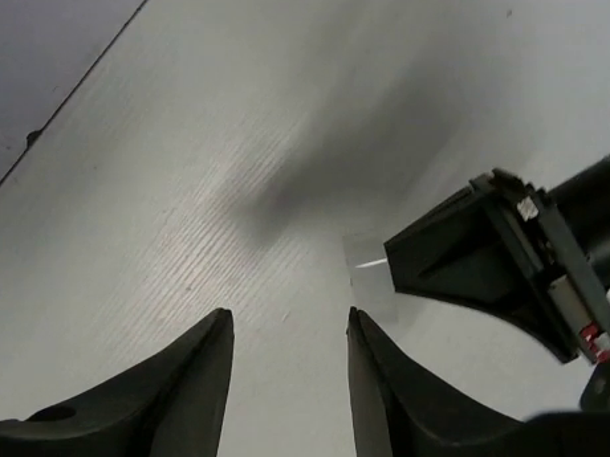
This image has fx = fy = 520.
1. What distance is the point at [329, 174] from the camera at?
39.5 centimeters.
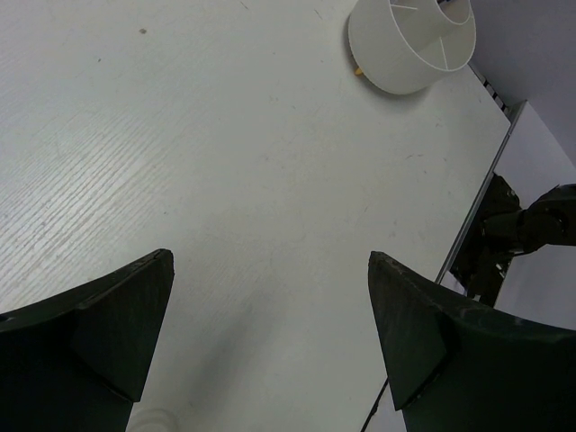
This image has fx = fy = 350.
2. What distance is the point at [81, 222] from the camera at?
31.6 centimeters.
